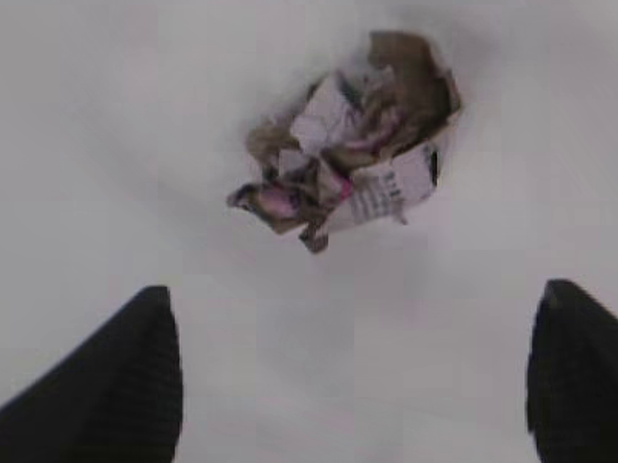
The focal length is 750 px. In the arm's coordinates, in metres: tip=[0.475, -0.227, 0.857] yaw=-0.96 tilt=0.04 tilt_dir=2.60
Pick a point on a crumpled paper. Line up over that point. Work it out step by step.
Crumpled paper: pixel (351, 151)
Going straight down, the gripper lands at: (353, 183)
Error right in the picture ~ 0.000 m
Error up in the picture ~ 0.007 m
Picture right, in the arm's axes = (cos(yaw), sin(yaw)) = (cos(-0.96), sin(-0.96)) = (0.574, -0.819)
Picture up, in the arm's axes = (-sin(yaw), cos(yaw)) = (0.819, 0.574)
Move = error right * picture right + error up * picture up = 0.000 * (0.574, -0.819) + 0.007 * (0.819, 0.574) = (0.006, 0.004) m
Goal = tip + move = (0.475, -0.227) + (0.006, 0.004) = (0.481, -0.223) m
Distance to move = sqrt(0.006**2 + 0.004**2) = 0.007 m
Lined up before the move (within 0.02 m)? 0.007 < 0.02, so yes
